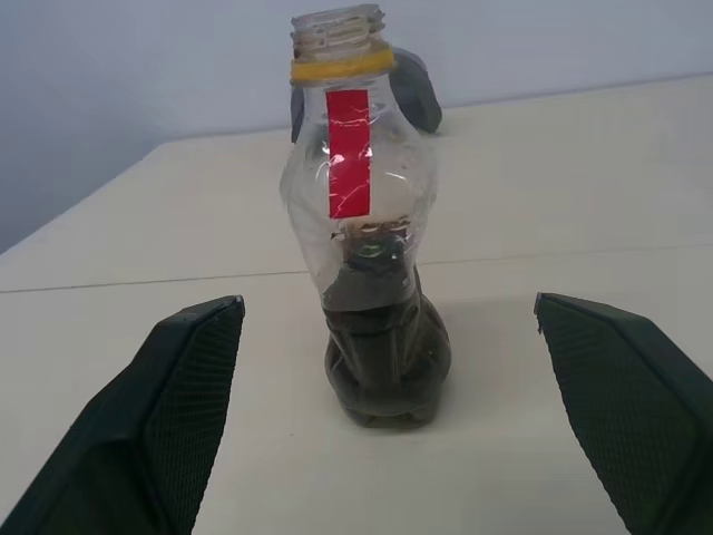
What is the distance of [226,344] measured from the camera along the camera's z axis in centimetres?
9.0

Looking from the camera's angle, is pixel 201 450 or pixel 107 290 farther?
pixel 107 290

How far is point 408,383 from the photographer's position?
163mm

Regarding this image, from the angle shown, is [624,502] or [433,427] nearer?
[624,502]

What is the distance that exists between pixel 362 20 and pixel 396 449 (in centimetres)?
14.7

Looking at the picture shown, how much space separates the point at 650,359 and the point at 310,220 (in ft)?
0.305

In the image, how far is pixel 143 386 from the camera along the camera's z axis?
6.2 centimetres

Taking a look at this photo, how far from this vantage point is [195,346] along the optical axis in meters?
0.073

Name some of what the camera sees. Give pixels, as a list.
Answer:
- bottle [362,241]

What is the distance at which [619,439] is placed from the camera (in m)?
0.071

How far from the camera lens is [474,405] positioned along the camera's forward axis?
0.178 m

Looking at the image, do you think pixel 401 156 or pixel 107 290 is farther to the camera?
pixel 107 290

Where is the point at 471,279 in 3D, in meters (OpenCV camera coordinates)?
(0.065, 0.005, 0.244)

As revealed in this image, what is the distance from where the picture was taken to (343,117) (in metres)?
0.122

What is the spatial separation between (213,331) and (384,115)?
80mm

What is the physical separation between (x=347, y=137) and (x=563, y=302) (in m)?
0.071

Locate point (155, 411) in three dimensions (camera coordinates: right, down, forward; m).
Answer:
(-0.028, 0.020, 0.060)

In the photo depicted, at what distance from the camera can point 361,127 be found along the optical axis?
123mm
